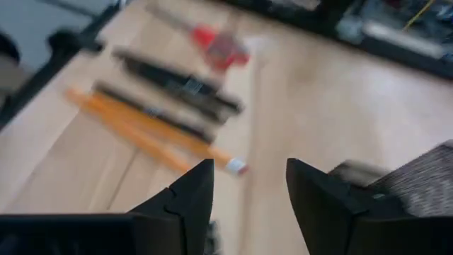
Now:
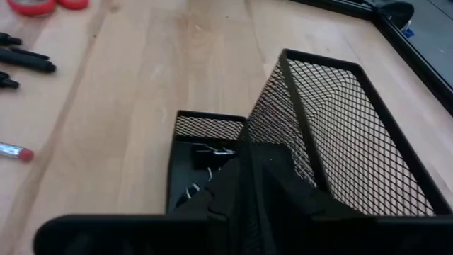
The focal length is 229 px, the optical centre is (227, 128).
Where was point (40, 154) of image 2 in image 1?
[246, 171]
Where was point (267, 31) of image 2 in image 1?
[371, 91]
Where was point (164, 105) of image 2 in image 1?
[309, 147]
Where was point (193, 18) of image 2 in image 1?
[316, 75]
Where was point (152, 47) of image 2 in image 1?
[294, 98]
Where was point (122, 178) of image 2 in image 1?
hidden
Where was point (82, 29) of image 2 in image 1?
[248, 79]
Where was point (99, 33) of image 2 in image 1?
[259, 84]
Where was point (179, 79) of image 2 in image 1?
[316, 128]
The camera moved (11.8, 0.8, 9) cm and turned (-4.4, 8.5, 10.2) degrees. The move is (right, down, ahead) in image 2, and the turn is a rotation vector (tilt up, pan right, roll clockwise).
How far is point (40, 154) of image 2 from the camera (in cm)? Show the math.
Same point in image 1: (246, 171)
Lens distortion: small
Corrected for the turn = (246, 171) rotated by (4.4, -8.5, -10.2) degrees = (218, 152)
Shift in x = 218 - 40 = 178 px
Pixels from centre = 218 - 227 = -9 px
Depth = (focal length * move right - pixels from centre * move ahead) / shift = (229 * 11.8 - (-9) * 9) / 178 = (2702.2 - (-81)) / 178 = 2783.2 / 178 = 15.6 cm
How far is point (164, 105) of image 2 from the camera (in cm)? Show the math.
Same point in image 1: (309, 147)
Lens distortion: small
Corrected for the turn = (309, 147) rotated by (4.4, -8.5, -10.2) degrees = (273, 118)
Shift in x = 273 - 164 = 109 px
Pixels from centre = 273 - 227 = 46 px
Depth = (focal length * move right - pixels from centre * move ahead) / shift = (229 * 11.8 - 46 * 9) / 109 = (2702.2 - 414) / 109 = 2288.2 / 109 = 21.0 cm
